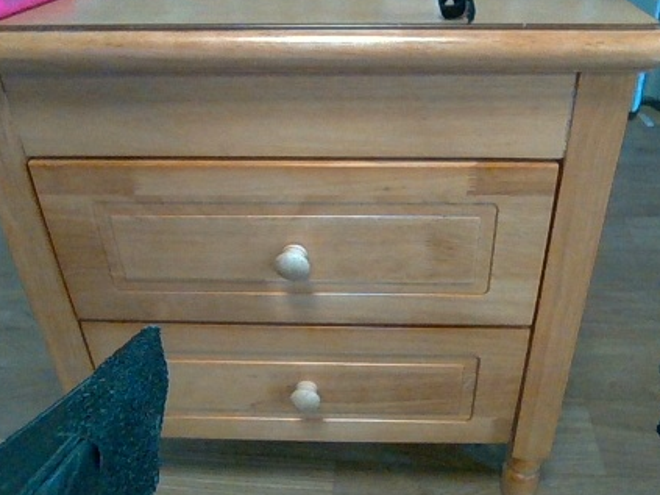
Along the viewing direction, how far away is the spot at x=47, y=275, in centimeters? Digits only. 49.6
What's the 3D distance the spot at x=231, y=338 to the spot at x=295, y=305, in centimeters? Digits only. 6.8
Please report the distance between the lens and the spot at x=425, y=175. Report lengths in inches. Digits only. 16.5
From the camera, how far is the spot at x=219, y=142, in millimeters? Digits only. 422
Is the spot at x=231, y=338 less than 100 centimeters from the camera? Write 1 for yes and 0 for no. 1
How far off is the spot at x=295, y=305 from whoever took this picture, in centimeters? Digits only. 49.6
